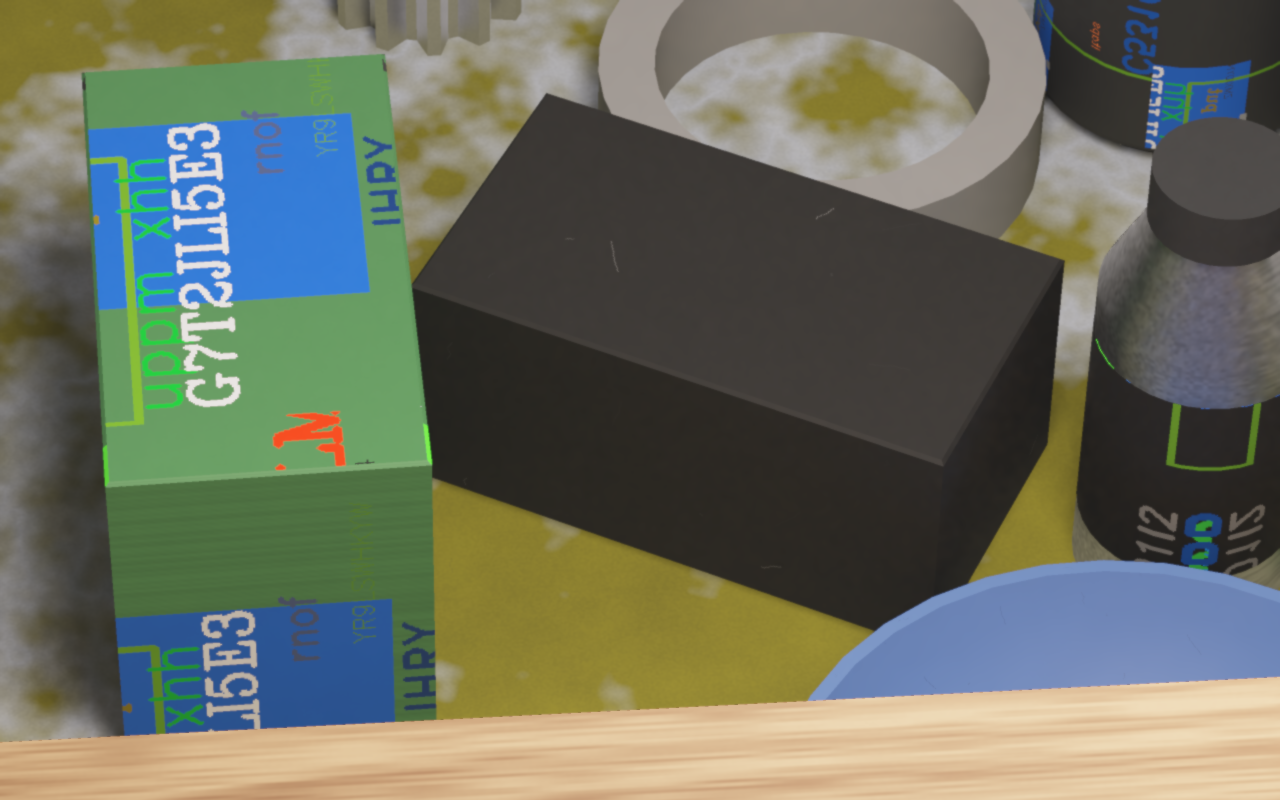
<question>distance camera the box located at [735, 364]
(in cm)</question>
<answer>116</answer>
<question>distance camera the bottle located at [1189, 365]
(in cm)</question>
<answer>114</answer>
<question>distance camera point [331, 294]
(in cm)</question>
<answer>114</answer>
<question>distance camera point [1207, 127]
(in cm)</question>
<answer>114</answer>
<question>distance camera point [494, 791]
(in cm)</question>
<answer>62</answer>
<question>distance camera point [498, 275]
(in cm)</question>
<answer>118</answer>
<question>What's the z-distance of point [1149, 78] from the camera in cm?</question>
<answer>127</answer>
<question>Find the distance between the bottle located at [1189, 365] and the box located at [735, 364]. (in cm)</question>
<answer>9</answer>
